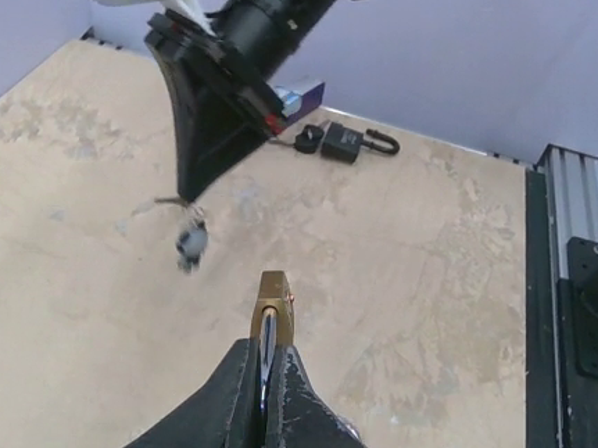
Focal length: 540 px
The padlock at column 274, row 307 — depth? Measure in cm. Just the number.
15.8
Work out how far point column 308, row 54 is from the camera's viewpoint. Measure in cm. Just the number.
82.2
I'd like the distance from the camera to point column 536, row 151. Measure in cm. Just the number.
82.5
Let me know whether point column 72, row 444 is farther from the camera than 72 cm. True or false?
false
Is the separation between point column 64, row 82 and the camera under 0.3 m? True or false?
false
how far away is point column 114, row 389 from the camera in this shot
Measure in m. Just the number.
0.461
